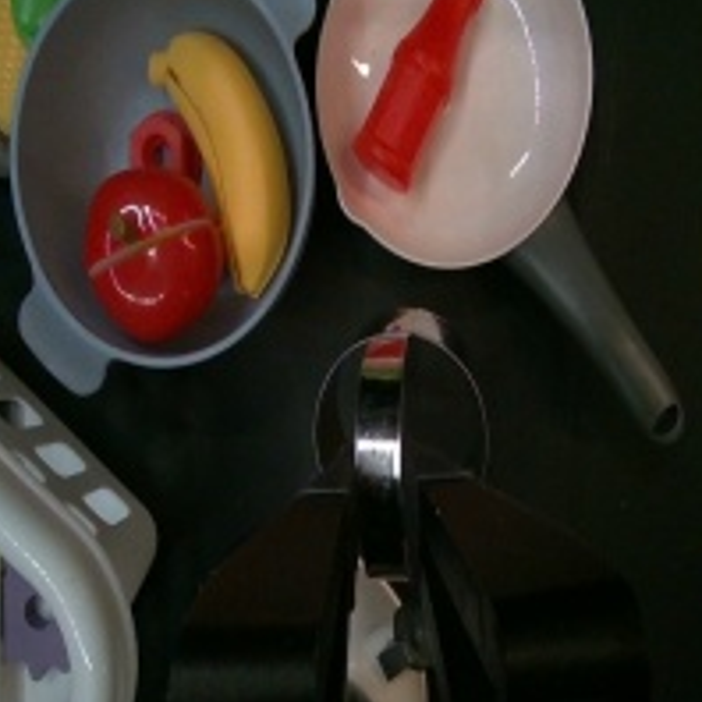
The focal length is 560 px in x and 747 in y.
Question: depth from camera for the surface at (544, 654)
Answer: Approximately 6.9 cm.

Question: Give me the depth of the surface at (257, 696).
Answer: Approximately 6.9 cm.

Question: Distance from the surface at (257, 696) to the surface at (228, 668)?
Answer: Approximately 0.5 cm.

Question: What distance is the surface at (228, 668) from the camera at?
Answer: Approximately 7.0 cm.

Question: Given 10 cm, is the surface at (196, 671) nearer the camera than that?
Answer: Yes.

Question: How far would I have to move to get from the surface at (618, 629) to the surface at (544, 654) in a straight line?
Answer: Approximately 1.0 cm.

